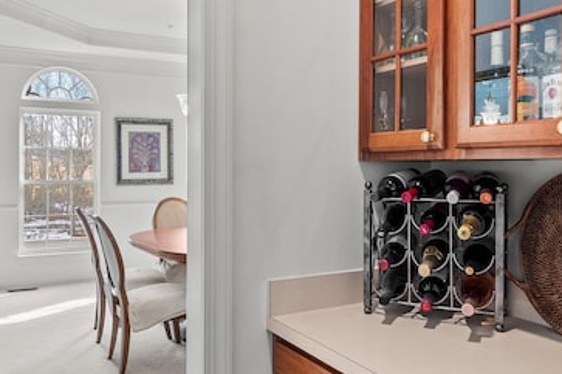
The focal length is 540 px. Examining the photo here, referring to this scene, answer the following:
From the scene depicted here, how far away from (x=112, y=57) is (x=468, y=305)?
5.58 m

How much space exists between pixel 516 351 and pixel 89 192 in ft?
18.7

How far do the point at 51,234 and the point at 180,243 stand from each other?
2.82 m

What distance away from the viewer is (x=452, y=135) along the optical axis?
1392 mm

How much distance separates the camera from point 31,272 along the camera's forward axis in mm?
5941

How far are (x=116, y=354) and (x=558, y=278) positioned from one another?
3.24 metres

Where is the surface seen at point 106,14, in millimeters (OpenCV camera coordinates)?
(-1609, -1594, 4964)

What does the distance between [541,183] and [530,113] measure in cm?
38

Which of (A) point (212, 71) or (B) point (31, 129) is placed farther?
(B) point (31, 129)

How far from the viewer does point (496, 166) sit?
165cm

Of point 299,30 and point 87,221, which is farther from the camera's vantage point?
point 87,221

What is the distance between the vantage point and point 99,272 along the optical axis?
4.05 m

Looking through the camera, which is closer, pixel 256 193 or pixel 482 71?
pixel 482 71

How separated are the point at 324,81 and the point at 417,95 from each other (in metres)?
0.29

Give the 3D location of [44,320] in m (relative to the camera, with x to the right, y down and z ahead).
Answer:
(-2.00, 1.12, 4.68)

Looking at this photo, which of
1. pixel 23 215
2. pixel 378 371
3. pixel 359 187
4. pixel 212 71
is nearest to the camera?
pixel 378 371

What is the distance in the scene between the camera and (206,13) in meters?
1.45

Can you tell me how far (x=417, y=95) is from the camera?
1.50m

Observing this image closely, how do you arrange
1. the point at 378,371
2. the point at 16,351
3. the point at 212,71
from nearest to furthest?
the point at 378,371 < the point at 212,71 < the point at 16,351

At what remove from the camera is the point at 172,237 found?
431 centimetres

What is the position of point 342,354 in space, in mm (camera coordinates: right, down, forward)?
(146, 393, 1301)

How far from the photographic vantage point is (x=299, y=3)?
1588 millimetres

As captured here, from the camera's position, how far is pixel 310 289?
1645 millimetres
